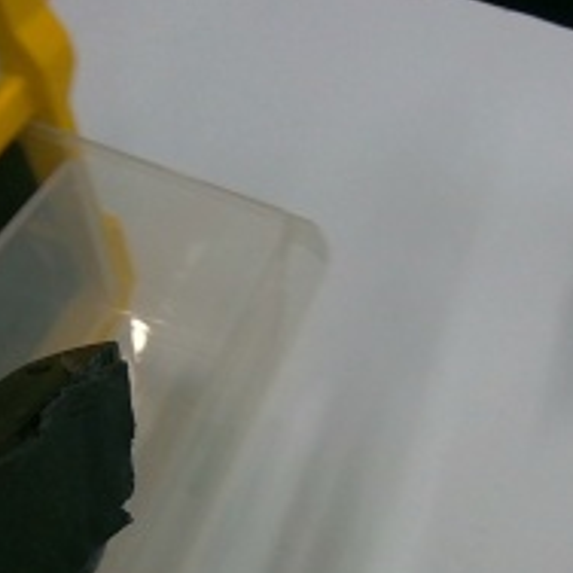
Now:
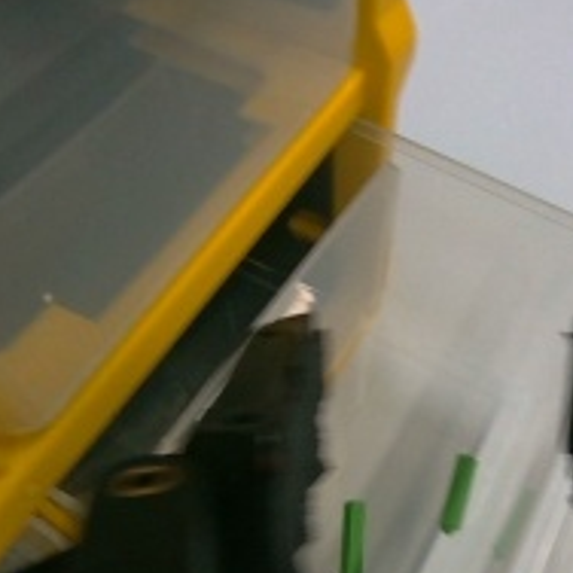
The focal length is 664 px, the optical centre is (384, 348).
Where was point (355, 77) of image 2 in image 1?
[12, 83]
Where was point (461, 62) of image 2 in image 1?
[222, 51]
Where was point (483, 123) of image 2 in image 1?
[242, 109]
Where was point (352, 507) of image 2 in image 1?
hidden
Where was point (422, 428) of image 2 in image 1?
[183, 400]
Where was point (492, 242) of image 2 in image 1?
[184, 222]
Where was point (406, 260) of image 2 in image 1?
[128, 246]
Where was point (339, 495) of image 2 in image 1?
hidden
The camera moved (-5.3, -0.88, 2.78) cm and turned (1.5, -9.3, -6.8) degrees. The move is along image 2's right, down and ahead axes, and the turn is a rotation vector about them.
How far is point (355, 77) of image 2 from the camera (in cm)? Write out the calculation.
Match in image 1: (12, 83)
Lens distortion: small
With the camera's turn undone = (12, 83) rotated by (-1.5, 9.3, 6.8) degrees = (175, 87)
Shift in x = 175 - 355 = -180 px
Pixels from centre = 175 - 384 = -209 px
Depth = (focal length · move right - pixels from centre · move ahead) / shift = (664 · (-5.3) - (-209) · 2.78) / (-180) = (-3519.2 - (-581.02)) / (-180) = -2938.18 / (-180) = 16.3 cm
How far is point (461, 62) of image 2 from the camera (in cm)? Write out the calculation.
Match in image 1: (222, 51)
Lens distortion: small
With the camera's turn undone = (222, 51) rotated by (-1.5, 9.3, 6.8) degrees = (367, 67)
Shift in x = 367 - 461 = -94 px
Pixels from centre = 367 - 384 = -17 px
Depth = (focal length · move right - pixels from centre · move ahead) / shift = (664 · (-5.3) - (-17) · 2.78) / (-94) = (-3519.2 - (-47.26)) / (-94) = -3471.94 / (-94) = 36.9 cm
